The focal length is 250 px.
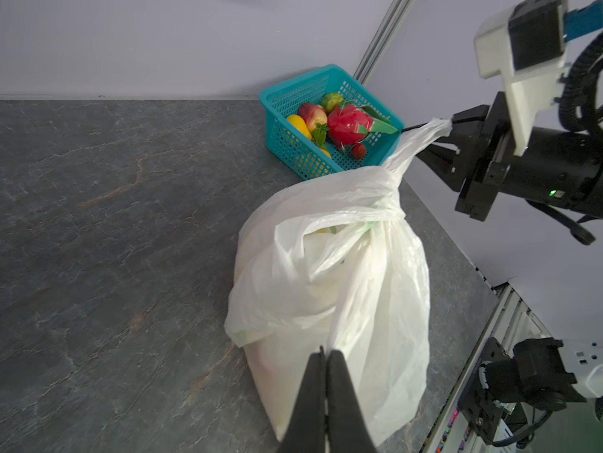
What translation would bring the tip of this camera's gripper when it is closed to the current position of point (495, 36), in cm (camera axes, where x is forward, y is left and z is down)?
(6.0, -12.0, -16.5)

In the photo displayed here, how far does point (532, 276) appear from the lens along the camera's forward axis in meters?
0.626

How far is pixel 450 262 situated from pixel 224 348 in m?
0.551

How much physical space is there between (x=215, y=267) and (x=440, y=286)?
47.4cm

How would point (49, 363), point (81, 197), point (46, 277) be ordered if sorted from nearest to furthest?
point (49, 363) < point (46, 277) < point (81, 197)

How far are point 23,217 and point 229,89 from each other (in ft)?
1.427

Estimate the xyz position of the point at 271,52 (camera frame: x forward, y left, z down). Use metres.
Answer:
(0.599, 0.068, -0.382)

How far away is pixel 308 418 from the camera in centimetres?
6.6

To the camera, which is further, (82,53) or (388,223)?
(82,53)

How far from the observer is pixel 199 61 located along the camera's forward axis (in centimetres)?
52.7

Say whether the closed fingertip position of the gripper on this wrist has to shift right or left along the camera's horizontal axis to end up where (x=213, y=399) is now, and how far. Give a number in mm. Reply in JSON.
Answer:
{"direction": "left", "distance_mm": 107}

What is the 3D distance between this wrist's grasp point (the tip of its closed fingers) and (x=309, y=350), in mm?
57

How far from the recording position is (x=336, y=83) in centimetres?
68.6

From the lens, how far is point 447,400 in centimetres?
42.5

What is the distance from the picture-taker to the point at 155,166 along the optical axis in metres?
0.434

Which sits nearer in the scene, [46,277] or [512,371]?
[46,277]

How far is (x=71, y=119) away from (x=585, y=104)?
61.7cm

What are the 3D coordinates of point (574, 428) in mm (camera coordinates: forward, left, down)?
(483, -559, 386)

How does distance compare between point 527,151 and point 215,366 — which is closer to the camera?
point 527,151

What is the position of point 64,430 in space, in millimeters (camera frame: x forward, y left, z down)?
(258, 220, 177)

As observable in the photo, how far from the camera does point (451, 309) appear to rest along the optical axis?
53.1 cm

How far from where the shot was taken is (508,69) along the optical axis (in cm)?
15.9

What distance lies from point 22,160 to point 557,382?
2.624 feet

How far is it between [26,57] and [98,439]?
484 mm

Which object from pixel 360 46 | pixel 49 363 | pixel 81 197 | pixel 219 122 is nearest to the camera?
pixel 49 363

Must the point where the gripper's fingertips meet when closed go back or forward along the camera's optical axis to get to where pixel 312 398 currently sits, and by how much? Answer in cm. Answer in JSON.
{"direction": "back", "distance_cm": 2.2}

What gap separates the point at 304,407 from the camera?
2.76 inches
